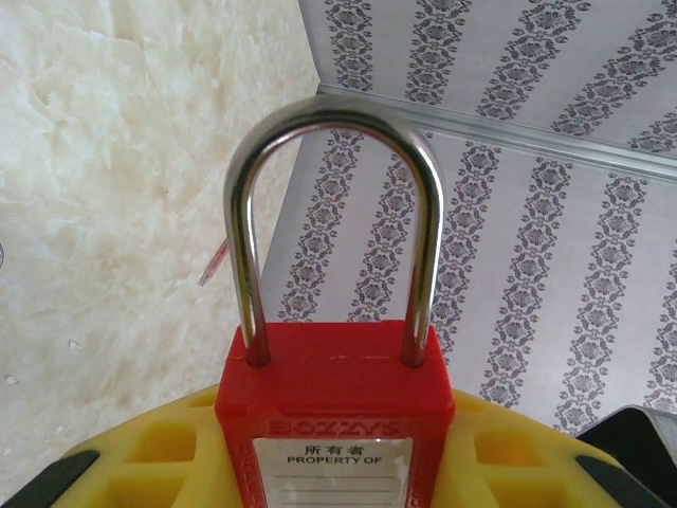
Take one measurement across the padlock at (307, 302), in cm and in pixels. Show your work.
Actual span ≈ 3.3 cm
Edges: (238, 302), (431, 302)
Span in the image = 431 - 238 = 193 px
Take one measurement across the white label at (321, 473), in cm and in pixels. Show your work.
Actual span ≈ 2.6 cm
Edges: (261, 473), (408, 473)
Span in the image = 408 - 261 = 147 px
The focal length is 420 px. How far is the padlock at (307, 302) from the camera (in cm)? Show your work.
Depth = focal length × actual span / span in the image = 420 × 3.3 / 193 = 7.2 cm
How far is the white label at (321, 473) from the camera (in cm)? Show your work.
Depth = focal length × actual span / span in the image = 420 × 2.6 / 147 = 7.4 cm
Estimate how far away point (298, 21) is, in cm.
61.3
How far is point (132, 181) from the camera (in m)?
0.343
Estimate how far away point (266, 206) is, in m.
0.690
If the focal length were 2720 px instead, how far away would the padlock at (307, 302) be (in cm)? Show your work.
Depth = focal length × actual span / span in the image = 2720 × 3.3 / 193 = 46.5 cm
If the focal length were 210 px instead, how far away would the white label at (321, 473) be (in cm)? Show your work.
Depth = focal length × actual span / span in the image = 210 × 2.6 / 147 = 3.7 cm
